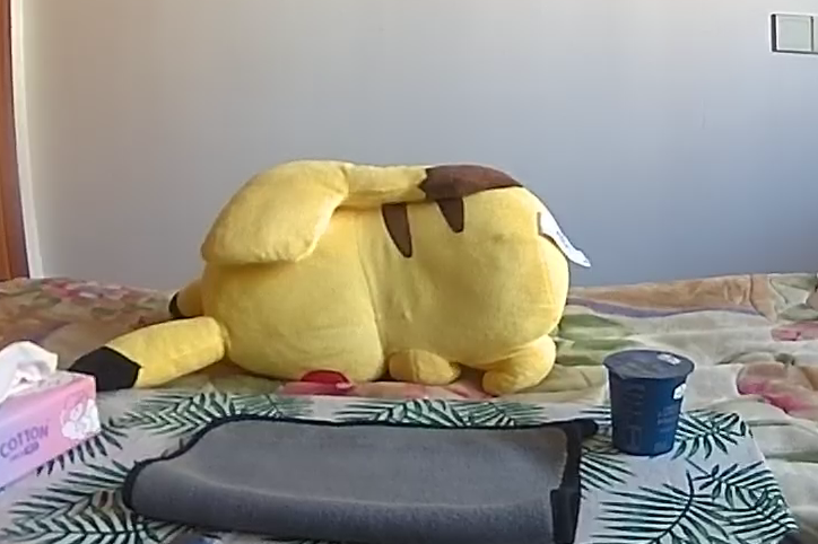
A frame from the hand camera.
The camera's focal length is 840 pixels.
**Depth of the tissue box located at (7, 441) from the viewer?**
I'd estimate 53.5cm.

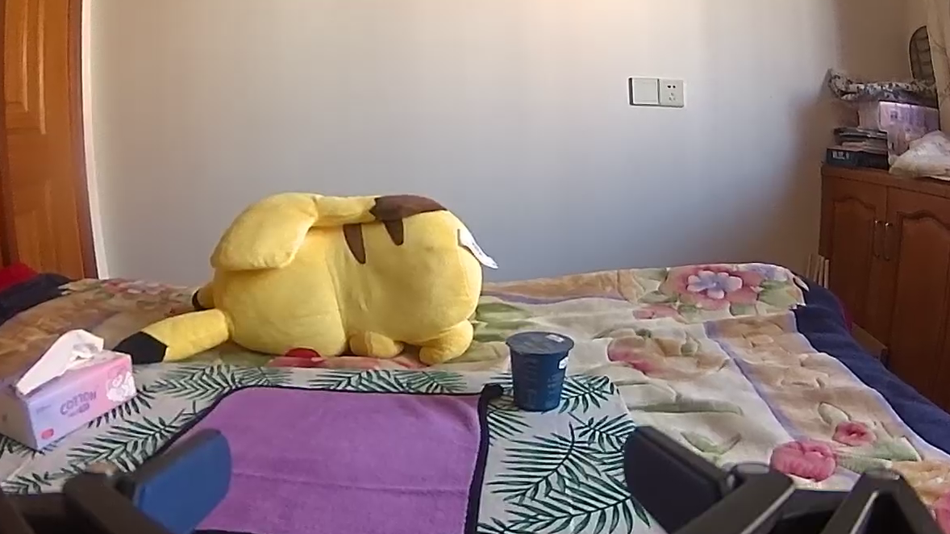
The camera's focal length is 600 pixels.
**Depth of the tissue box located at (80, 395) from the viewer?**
I'd estimate 52.7cm.

